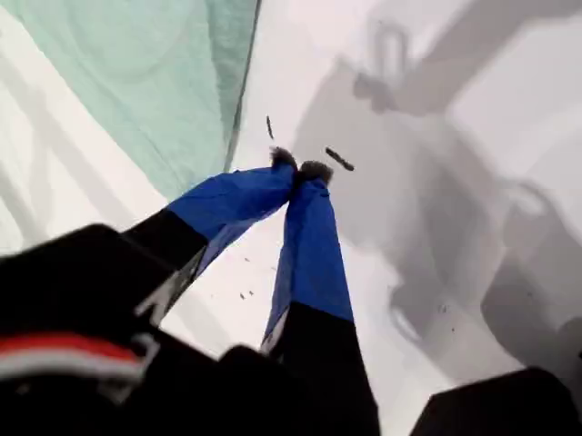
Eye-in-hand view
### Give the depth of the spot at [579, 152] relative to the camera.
13.1 cm

